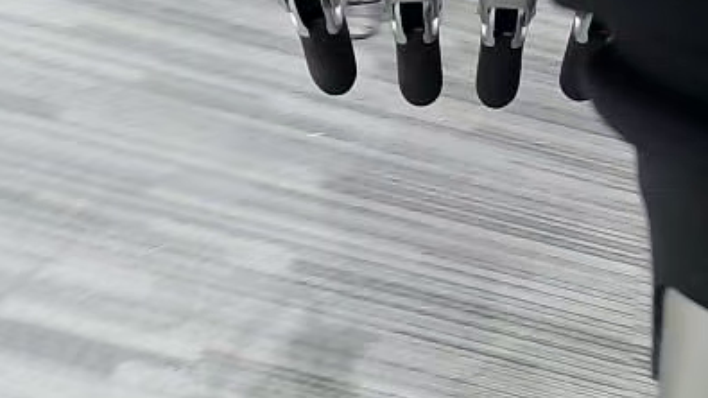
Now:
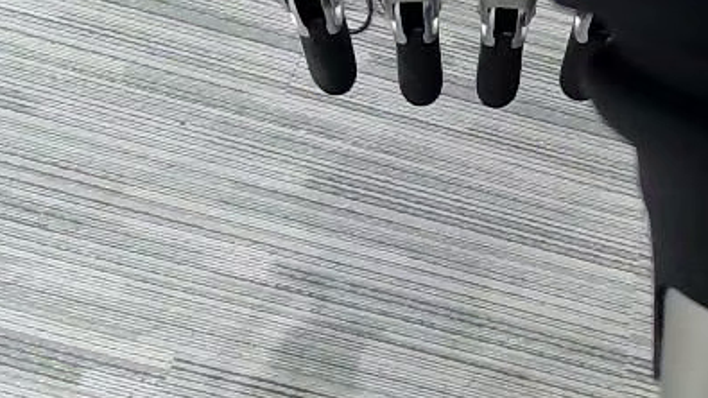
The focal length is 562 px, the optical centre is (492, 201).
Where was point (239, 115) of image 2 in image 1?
[254, 119]
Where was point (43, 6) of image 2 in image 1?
[60, 16]
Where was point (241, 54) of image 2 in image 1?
[253, 61]
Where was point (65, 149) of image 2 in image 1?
[89, 154]
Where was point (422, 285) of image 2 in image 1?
[434, 279]
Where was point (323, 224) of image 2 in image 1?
[339, 222]
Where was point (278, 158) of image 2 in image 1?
[294, 160]
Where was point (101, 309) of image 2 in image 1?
[131, 304]
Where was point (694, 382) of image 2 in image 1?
on the gripper
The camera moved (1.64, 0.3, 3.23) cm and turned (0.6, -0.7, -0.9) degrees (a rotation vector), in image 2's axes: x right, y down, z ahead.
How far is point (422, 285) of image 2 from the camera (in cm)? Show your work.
In image 1: (434, 279)
Lens distortion: small
Without the rotation = (434, 279) rotated by (-0.6, 0.7, 0.9) degrees = (440, 284)
Shift in x = 440 − 422 = 18 px
Pixels from centre = 440 − 492 = -52 px
Depth = (focal length × move right − pixels from centre × move ahead) / shift = (562 × 1.64 − (-52) × 3.23) / 18 = (921.68 − (-167.96)) / 18 = 1089.64 / 18 = 60.5 cm
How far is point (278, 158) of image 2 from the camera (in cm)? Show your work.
In image 1: (294, 160)
Lens distortion: small
Without the rotation = (294, 160) rotated by (-0.6, 0.7, 0.9) degrees = (302, 163)
Shift in x = 302 − 278 = 24 px
Pixels from centre = 302 − 492 = -190 px
Depth = (focal length × move right − pixels from centre × move ahead) / shift = (562 × 1.64 − (-190) × 3.23) / 24 = (921.68 − (-613.7)) / 24 = 1535.38 / 24 = 64.0 cm
